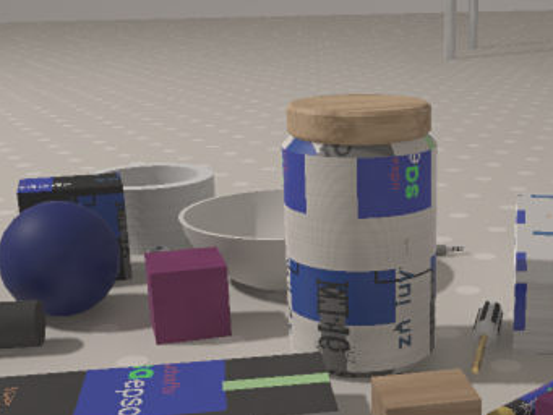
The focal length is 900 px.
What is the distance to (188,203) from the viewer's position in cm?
66.7

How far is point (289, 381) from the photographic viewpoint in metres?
0.386

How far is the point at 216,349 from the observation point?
0.484 meters

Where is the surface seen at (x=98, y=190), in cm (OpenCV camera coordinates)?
(-11.1, -1.0, 59.1)

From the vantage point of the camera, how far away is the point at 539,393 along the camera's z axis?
1.251ft

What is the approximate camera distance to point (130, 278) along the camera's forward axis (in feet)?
1.993

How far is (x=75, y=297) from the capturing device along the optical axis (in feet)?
1.707

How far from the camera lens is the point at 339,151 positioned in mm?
409

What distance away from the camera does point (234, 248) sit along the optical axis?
537mm

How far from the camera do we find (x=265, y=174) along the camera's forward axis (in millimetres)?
931
